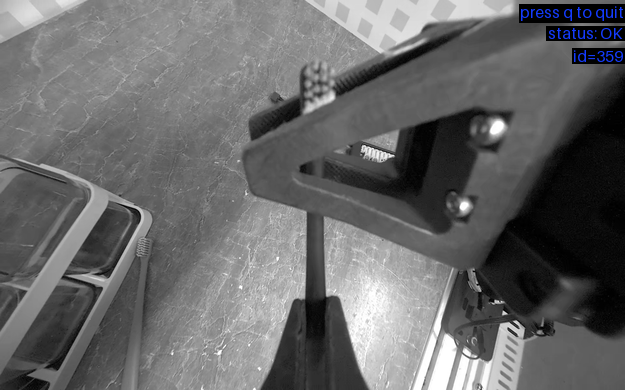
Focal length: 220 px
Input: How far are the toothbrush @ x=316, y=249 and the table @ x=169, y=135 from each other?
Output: Approx. 12.5 inches.
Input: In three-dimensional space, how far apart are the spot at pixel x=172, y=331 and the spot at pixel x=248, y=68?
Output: Approx. 14.6 inches.
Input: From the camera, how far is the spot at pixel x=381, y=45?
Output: Approx. 19.1 inches.
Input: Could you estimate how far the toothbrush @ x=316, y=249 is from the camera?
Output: Approx. 3.7 inches.
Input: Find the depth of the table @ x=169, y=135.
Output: Approx. 12.3 inches.
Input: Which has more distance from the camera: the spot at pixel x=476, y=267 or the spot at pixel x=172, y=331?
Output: The spot at pixel x=172, y=331.
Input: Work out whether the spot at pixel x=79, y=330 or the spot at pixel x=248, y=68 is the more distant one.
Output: The spot at pixel x=248, y=68.
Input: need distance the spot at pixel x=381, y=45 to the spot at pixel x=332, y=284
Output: Approx. 18.8 inches.
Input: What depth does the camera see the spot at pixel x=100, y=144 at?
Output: Approx. 11.4 inches.
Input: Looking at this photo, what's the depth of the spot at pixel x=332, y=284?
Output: Approx. 11.3 inches.
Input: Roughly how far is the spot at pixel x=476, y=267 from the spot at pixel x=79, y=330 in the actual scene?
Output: Approx. 13.1 inches.
